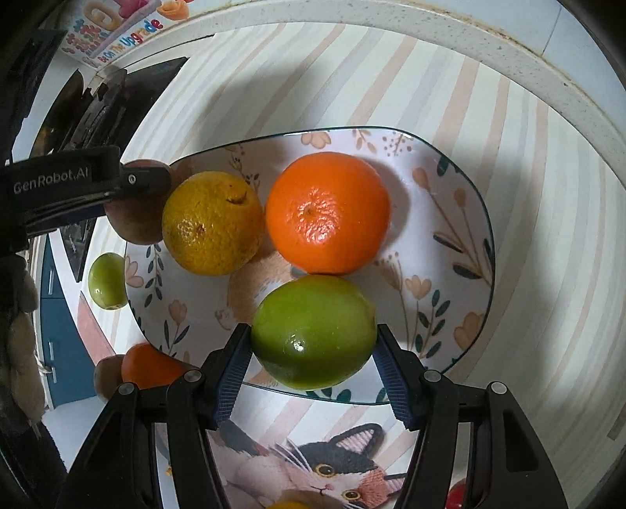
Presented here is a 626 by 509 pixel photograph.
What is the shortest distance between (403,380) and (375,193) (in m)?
0.075

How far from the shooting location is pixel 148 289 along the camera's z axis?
0.584 feet

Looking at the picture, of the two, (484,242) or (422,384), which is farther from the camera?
(484,242)

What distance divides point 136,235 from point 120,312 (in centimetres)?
15.2

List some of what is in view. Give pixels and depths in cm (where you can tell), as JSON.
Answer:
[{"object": "plate", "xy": [411, 165], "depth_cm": 12.3}, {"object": "yellow citrus", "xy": [211, 223], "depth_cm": 10.8}, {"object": "brown fruit", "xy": [108, 376]}, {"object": "small green fruit", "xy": [106, 286], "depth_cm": 16.6}, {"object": "green lime-like fruit", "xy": [313, 329], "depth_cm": 8.8}, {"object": "orange", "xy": [329, 212], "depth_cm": 9.7}]

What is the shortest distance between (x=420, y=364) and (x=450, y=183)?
0.313 ft

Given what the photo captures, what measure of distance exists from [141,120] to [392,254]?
37.2 cm

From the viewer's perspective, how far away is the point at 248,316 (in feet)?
0.515

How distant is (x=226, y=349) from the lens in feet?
0.286

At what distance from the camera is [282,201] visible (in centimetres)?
10.4

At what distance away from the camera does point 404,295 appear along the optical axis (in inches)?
5.16

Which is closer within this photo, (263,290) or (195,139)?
(263,290)

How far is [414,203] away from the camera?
13.0 centimetres

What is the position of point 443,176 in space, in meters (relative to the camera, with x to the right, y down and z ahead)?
(0.073, -0.050, 0.113)

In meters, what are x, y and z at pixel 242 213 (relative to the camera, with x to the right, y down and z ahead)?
(-0.035, -0.027, 0.118)

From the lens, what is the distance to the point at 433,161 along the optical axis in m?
0.113

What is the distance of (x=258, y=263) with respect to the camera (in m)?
0.158

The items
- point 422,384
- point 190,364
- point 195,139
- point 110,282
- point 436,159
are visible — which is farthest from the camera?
point 195,139
